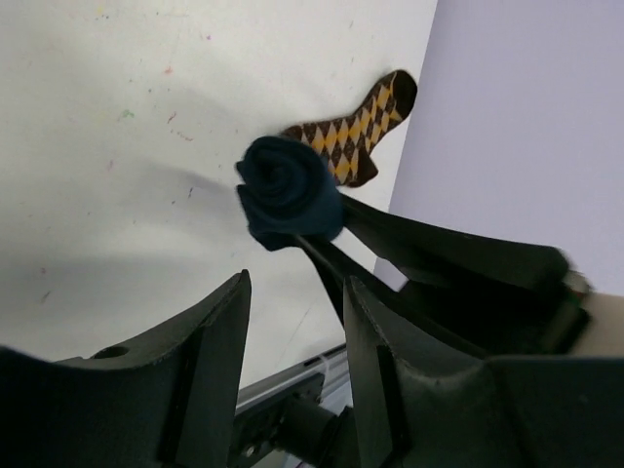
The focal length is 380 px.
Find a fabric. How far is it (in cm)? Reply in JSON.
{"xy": [289, 195], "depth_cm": 16.7}
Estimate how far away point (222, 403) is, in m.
0.11
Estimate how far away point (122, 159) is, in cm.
21.6
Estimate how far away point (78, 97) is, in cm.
18.8
